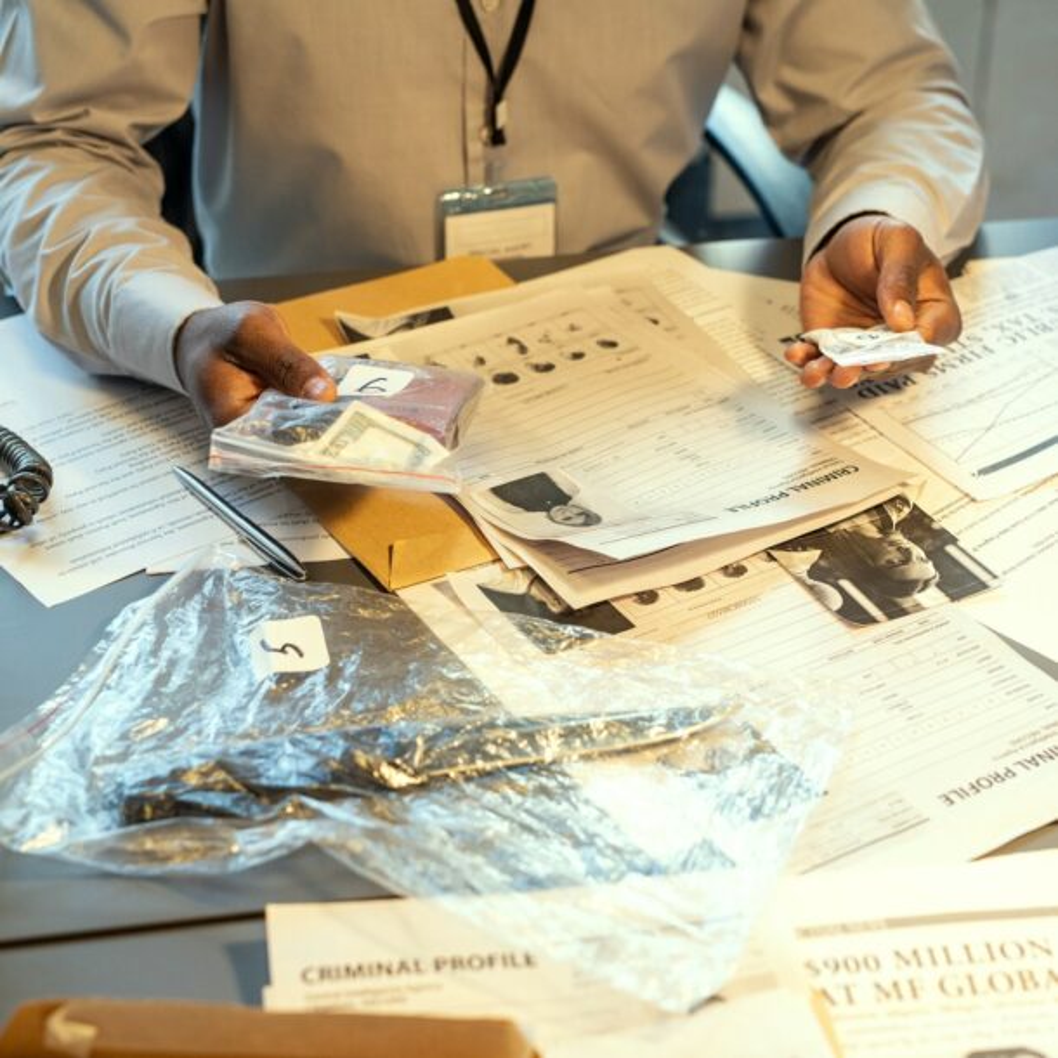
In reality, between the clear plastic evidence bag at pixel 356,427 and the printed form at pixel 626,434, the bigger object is the printed form.
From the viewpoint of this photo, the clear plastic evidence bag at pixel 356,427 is 111.0 cm away.
